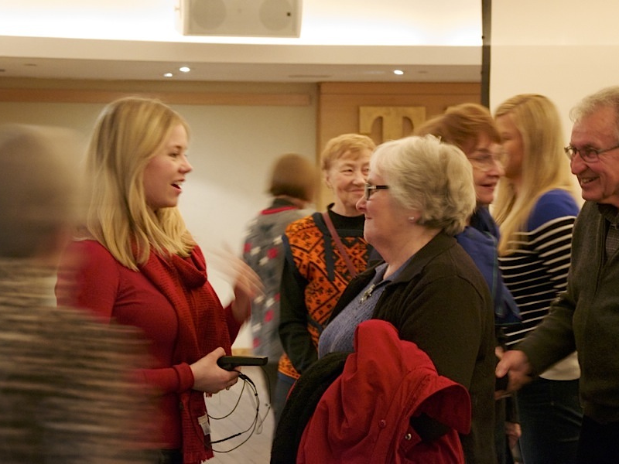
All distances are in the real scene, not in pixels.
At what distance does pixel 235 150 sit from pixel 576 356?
6.86 meters

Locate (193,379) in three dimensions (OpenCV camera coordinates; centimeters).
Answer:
(-30, 38, 216)

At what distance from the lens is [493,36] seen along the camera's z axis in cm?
482

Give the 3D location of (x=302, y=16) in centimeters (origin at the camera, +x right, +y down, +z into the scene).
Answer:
(-6, -194, 748)

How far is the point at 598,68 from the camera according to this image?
4616 millimetres

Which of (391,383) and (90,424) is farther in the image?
(391,383)

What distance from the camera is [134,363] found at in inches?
51.6

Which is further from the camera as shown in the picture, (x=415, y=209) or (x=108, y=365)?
(x=415, y=209)

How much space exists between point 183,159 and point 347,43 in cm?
554

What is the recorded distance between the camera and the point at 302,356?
3195 millimetres

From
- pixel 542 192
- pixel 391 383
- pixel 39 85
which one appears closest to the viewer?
pixel 391 383

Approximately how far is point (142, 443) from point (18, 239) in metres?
0.36

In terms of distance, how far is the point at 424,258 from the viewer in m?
2.08

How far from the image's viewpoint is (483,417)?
208cm

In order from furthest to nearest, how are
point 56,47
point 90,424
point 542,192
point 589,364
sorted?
point 56,47 > point 542,192 > point 589,364 > point 90,424

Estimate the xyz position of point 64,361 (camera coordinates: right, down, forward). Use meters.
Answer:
(-0.34, 0.18, 1.13)

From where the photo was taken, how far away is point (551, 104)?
116 inches

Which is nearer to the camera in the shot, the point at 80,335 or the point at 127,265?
the point at 80,335

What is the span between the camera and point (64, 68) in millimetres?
8047

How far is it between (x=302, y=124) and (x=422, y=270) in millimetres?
7445

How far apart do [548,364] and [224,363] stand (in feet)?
3.24

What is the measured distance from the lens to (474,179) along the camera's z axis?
8.30ft

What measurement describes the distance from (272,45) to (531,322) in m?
5.12
